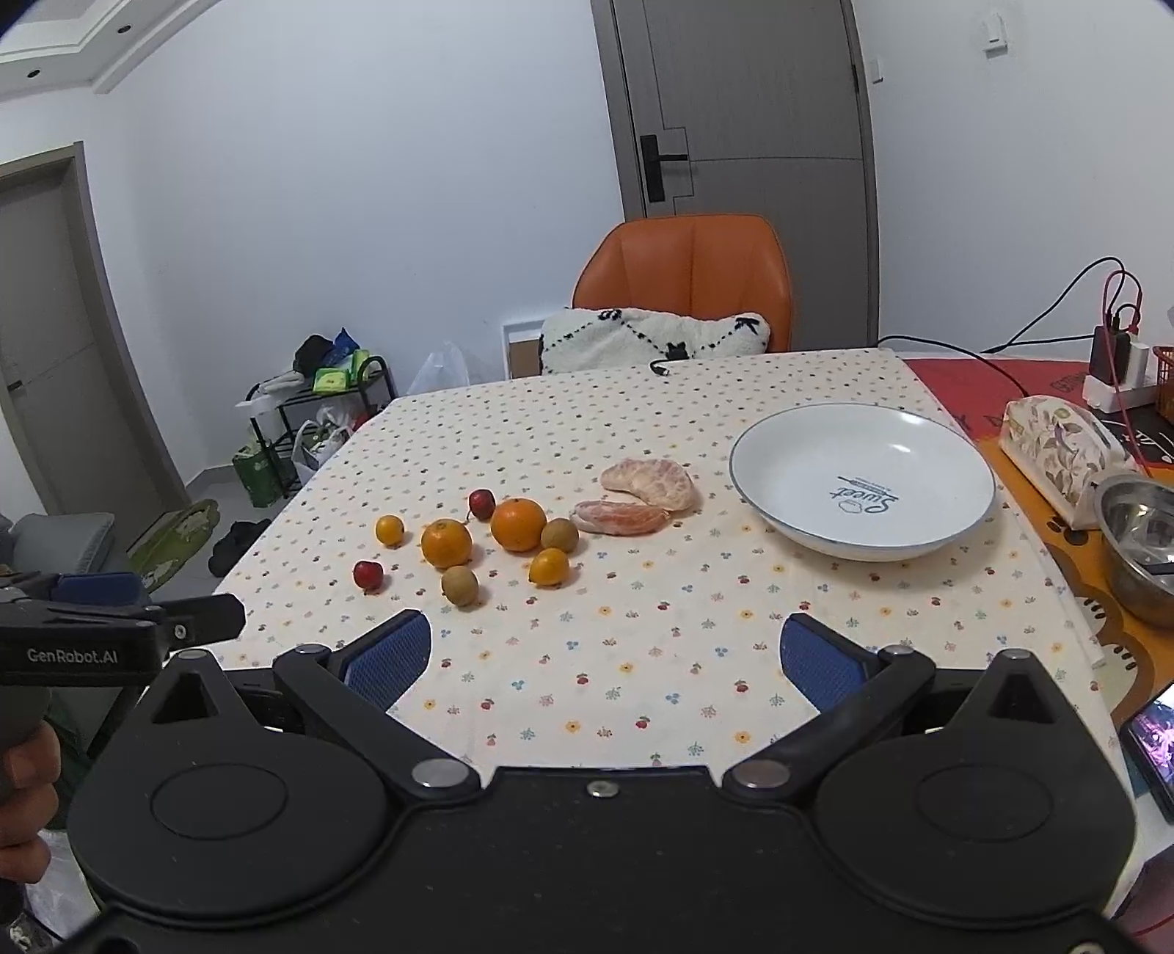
Horizontal move in the image needed to bring the yellow fruit at (446, 544) to the white plate at (858, 481): right.
In this photo, the way the white plate at (858, 481) must go, left or right, to reach the small round orange citrus fruit at (515, 525) is left.
Shifting the red fruit at (368, 574) onto where the yellow fruit at (446, 544) is means going, along the camera's axes, 6cm to the right, 2cm up and 0cm forward.
